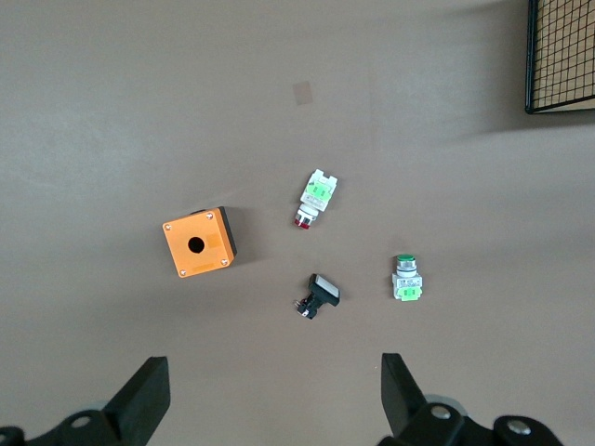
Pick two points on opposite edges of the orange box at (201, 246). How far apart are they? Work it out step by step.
True size ≈ 7.7 cm
Endpoints: (192, 214), (208, 270)
Size in pixels = √((208 - 192)² + (270 - 214)²) = 58 px
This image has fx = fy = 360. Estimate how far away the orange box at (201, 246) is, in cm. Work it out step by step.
Depth = focal length × true size / size in pixels = 360 × 7.7 / 58 = 47.8 cm
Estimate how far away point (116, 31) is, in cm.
48.4
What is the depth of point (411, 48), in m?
0.49
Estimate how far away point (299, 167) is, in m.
0.52
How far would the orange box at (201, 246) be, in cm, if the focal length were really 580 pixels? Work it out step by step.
Depth = focal length × true size / size in pixels = 580 × 7.7 / 58 = 77.0 cm
